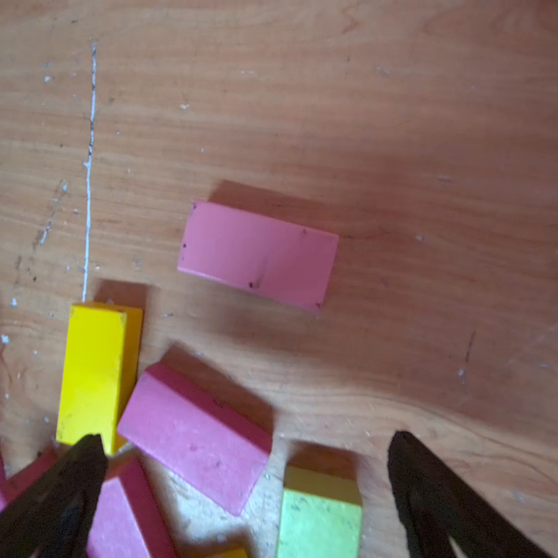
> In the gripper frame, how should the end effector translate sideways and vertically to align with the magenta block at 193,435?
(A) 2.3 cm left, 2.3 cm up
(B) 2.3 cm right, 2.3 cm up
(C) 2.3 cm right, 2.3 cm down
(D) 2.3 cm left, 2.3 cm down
(D)
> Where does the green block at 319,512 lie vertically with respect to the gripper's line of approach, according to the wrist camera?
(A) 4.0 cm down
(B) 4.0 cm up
(A)
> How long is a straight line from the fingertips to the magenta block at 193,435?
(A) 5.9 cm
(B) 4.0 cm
(B)
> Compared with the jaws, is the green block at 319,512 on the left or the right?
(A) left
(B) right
(B)
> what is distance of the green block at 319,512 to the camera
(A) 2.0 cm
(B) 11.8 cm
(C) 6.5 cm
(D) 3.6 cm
(B)
